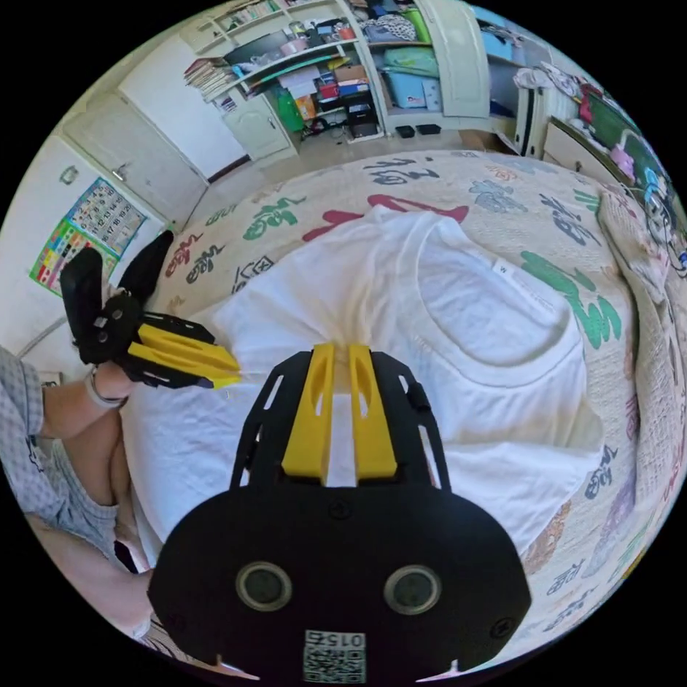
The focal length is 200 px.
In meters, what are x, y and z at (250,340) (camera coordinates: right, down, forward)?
(-0.089, -0.003, 0.185)

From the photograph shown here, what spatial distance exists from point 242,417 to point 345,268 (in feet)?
0.55

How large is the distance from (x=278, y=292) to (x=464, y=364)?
0.18 m

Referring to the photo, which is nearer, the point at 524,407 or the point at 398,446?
the point at 398,446

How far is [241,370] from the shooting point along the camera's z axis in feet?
0.59

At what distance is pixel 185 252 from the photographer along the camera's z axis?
0.32 m

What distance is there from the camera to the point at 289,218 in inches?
9.61

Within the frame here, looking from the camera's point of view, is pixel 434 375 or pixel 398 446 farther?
pixel 434 375

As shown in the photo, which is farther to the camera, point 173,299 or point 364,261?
point 173,299

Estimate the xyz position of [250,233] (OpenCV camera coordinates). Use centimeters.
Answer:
(-13.6, -16.2, 25.9)

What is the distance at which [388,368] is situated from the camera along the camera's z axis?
0.10 meters

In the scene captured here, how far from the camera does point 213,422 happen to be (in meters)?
0.17

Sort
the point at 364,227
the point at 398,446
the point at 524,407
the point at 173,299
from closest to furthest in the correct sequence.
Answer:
1. the point at 398,446
2. the point at 524,407
3. the point at 364,227
4. the point at 173,299

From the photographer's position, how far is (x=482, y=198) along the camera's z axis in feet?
0.58

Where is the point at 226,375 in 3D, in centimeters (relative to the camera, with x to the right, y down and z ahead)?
(-10.7, 2.9, 16.8)

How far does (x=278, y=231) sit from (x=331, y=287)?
0.13 m

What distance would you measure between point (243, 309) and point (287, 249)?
0.281 feet

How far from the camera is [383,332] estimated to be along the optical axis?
157mm

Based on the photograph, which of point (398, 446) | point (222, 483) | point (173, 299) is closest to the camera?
point (398, 446)

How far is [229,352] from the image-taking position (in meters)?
0.19

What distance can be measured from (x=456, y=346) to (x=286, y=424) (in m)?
0.13

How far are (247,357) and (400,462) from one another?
16.7cm

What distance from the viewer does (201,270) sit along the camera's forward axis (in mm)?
268
